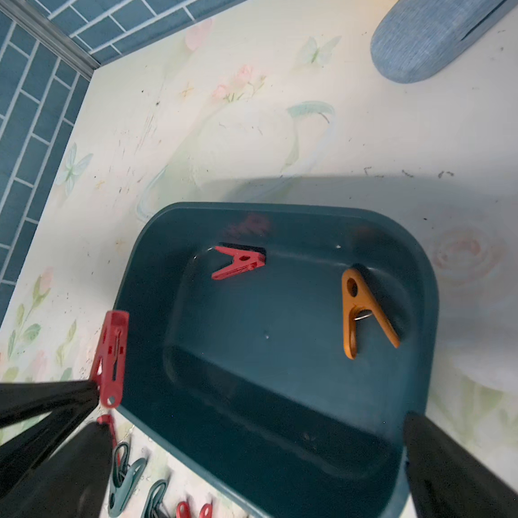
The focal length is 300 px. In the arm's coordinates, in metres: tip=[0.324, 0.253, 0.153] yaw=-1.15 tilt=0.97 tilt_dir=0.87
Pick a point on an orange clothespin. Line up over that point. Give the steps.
Orange clothespin: pixel (359, 301)
Spot straight below the gripper: (360, 408)
Gap right in the image ≈ 0.009 m
Gap up in the image ≈ 0.065 m
Image right, in the arm's axes = (cos(yaw), sin(yaw)) = (cos(-1.15), sin(-1.15)) = (0.408, -0.913)
Image up, in the arm's axes = (-sin(yaw), cos(yaw)) = (0.913, 0.408)
Move = gap right * image right + gap up * image up = 0.009 * (0.408, -0.913) + 0.065 * (0.913, 0.408) = (0.063, 0.018) m
Target = tip + move = (0.324, 0.253) + (0.063, 0.018) = (0.387, 0.271) m
Length of the move = sqrt(0.063^2 + 0.018^2) = 0.066 m
Already lined up (within 0.02 m)? 0.066 >= 0.02, so no
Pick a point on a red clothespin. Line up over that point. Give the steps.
Red clothespin: pixel (107, 367)
Spot straight below the gripper: (360, 408)
Gap right in the image ≈ -0.119 m
Gap up in the image ≈ 0.020 m
Image right, in the arm's axes = (cos(yaw), sin(yaw)) = (cos(-1.15), sin(-1.15)) = (0.408, -0.913)
Image up, in the arm's axes = (-sin(yaw), cos(yaw)) = (0.913, 0.408)
Move = gap right * image right + gap up * image up = -0.119 * (0.408, -0.913) + 0.020 * (0.913, 0.408) = (-0.030, 0.117) m
Target = tip + move = (0.324, 0.253) + (-0.030, 0.117) = (0.294, 0.370) m
Length of the move = sqrt((-0.030)^2 + 0.117^2) = 0.121 m
Already lined up (within 0.02 m)? 0.121 >= 0.02, so no
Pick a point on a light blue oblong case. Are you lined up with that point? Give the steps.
Light blue oblong case: pixel (447, 10)
Spot straight below the gripper: (360, 408)
Gap right in the image ≈ 0.097 m
Gap up in the image ≈ 0.246 m
Image right, in the arm's axes = (cos(yaw), sin(yaw)) = (cos(-1.15), sin(-1.15)) = (0.408, -0.913)
Image up, in the arm's axes = (-sin(yaw), cos(yaw)) = (0.913, 0.408)
Move = gap right * image right + gap up * image up = 0.097 * (0.408, -0.913) + 0.246 * (0.913, 0.408) = (0.264, 0.012) m
Target = tip + move = (0.324, 0.253) + (0.264, 0.012) = (0.588, 0.265) m
Length of the move = sqrt(0.264^2 + 0.012^2) = 0.264 m
Lined up (within 0.02 m)? 0.264 >= 0.02, so no
